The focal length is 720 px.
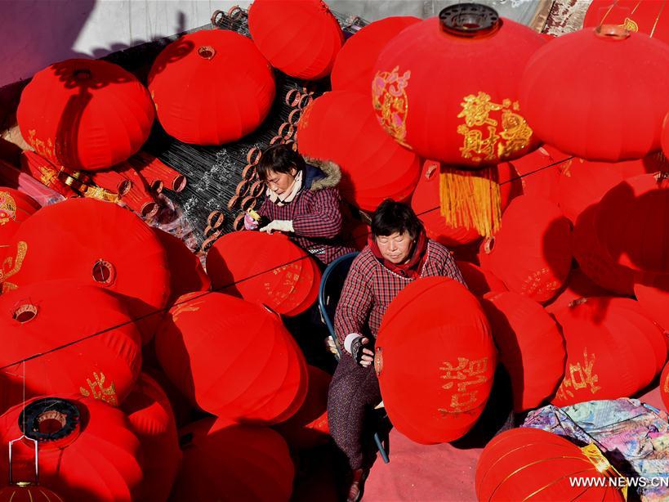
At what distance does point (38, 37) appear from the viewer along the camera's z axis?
25.4 ft

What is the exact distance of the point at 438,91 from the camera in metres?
3.15

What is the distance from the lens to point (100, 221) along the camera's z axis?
463 centimetres

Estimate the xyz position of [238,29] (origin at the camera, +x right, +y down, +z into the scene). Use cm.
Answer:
(-103, -239, 776)

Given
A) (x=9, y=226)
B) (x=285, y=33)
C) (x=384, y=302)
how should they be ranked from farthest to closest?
(x=285, y=33) > (x=9, y=226) > (x=384, y=302)

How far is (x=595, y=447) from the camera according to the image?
13.4 feet

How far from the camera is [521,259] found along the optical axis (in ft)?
17.5

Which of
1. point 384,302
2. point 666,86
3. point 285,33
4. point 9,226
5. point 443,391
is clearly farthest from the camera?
point 285,33

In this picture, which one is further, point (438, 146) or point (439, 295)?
point (439, 295)

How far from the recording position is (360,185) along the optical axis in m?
5.66

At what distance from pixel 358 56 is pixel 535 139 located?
338cm

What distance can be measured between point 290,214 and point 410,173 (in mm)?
1072

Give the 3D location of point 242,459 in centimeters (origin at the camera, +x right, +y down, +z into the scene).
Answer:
(-54, 122, 421)

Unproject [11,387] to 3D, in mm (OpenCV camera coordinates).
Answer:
(-1731, 730, 3847)

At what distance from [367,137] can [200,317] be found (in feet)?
6.57

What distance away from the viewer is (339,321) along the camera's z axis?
14.8ft

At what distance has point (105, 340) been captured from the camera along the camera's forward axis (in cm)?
400

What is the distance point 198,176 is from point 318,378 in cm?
260

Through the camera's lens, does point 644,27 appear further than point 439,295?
Yes

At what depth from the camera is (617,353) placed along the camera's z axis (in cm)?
486

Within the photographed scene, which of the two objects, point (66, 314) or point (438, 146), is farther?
point (66, 314)

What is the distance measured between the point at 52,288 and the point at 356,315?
1811 mm

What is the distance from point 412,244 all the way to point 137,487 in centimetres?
200
